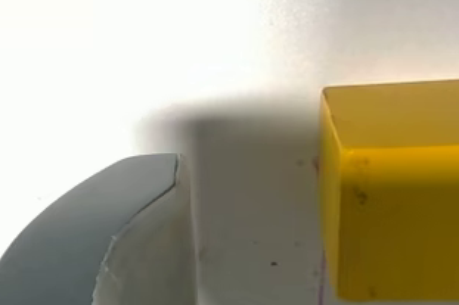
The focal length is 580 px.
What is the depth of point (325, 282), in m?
0.183
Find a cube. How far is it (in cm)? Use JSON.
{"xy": [431, 192], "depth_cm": 12.0}
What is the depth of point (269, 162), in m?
0.164
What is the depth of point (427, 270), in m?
0.129
